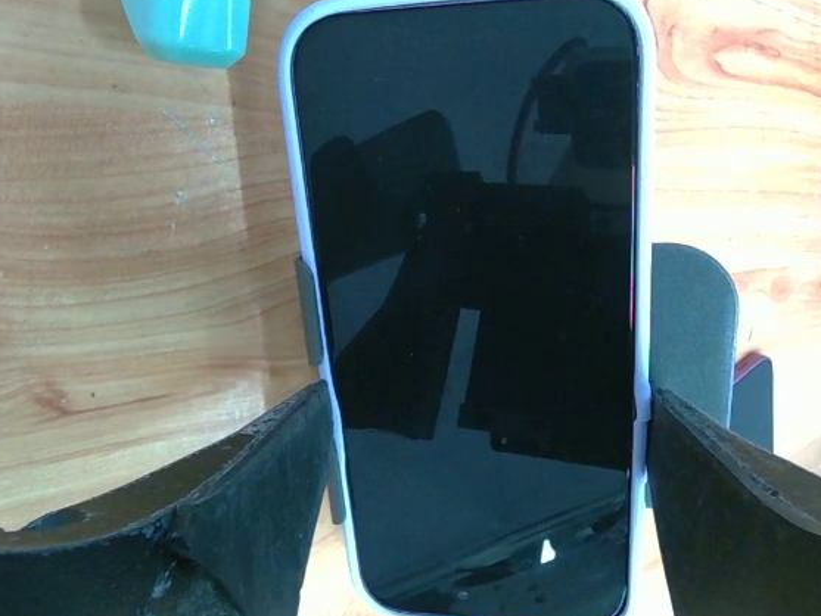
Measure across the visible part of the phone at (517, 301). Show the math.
Actual size ≈ 7.1 cm
Opposite edges: (318, 298), (648, 304)
Size in the image = √((648 − 318)² + (304 − 298)²) = 330 px
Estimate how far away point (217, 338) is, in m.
0.151
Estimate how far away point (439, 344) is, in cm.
13.9
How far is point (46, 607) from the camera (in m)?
0.052
